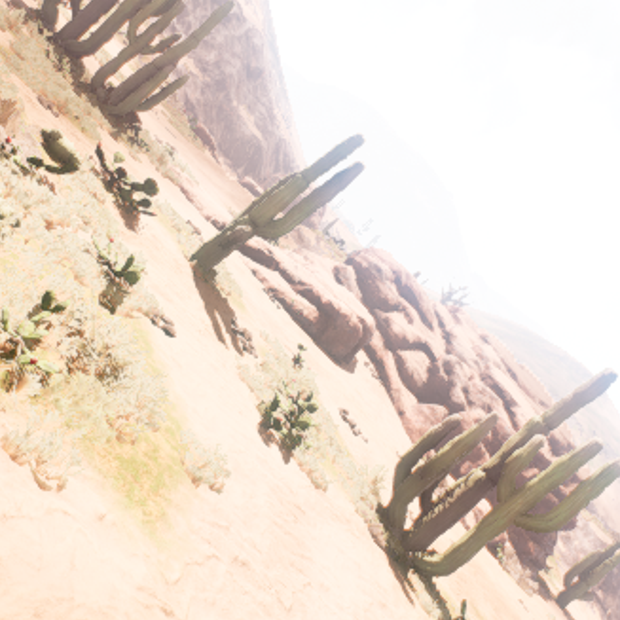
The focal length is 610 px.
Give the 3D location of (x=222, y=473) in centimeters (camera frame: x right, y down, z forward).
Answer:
(-74, 132, 515)

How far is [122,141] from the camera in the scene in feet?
40.2

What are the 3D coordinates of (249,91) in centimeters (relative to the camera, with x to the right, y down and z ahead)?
(-525, -1864, 4957)

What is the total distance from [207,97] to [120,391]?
138 ft

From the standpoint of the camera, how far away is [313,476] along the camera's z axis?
7.65 metres

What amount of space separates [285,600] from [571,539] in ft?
110

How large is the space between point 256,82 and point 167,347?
4899 centimetres

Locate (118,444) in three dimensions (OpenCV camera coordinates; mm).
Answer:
(-1323, 899, 4184)

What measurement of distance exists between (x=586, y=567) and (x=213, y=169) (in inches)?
810

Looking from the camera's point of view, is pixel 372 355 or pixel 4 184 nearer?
pixel 4 184

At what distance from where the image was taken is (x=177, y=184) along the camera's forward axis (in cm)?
1482

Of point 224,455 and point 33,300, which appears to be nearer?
point 33,300

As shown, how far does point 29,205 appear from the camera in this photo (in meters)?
5.37

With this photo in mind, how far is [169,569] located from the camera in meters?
3.74

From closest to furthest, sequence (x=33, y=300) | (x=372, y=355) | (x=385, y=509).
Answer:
1. (x=33, y=300)
2. (x=385, y=509)
3. (x=372, y=355)

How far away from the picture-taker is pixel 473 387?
69.8 ft

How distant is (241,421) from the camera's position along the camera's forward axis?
6.80 metres

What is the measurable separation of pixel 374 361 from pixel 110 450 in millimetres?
16886

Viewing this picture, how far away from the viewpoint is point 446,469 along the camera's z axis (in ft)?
29.0

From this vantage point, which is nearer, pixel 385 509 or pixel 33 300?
pixel 33 300

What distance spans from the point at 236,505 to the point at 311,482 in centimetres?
247

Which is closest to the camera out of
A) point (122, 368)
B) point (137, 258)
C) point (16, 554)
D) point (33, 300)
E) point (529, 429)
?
point (16, 554)

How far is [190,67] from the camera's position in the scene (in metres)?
41.2
